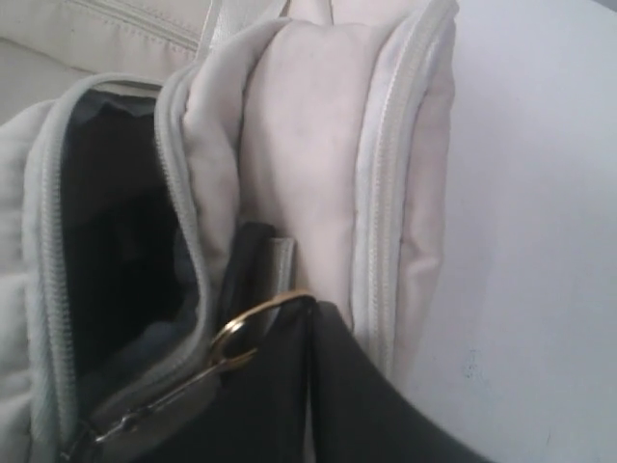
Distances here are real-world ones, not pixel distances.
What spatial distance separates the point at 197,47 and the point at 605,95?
0.997 ft

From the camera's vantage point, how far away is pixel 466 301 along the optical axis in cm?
29.4

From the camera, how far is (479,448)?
27.3cm

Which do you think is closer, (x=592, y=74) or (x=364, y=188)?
(x=364, y=188)

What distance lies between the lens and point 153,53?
24.9 cm

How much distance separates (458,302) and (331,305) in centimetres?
20.0

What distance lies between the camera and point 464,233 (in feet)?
1.001

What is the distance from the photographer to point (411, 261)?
5.54 inches

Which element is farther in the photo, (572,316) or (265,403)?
(572,316)

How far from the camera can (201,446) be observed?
61 mm

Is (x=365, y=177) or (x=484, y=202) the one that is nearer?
(x=365, y=177)

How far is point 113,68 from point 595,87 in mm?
338

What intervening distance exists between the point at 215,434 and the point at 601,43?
425 mm

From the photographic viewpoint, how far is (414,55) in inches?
5.10

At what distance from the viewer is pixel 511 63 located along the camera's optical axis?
13.75 inches

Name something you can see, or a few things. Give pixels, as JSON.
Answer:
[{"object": "zip", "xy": [176, 193]}]

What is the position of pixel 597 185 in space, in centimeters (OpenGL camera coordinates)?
(20.4, 1.9, -33.9)

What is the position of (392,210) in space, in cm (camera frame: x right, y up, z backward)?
(2.4, 0.0, -13.3)
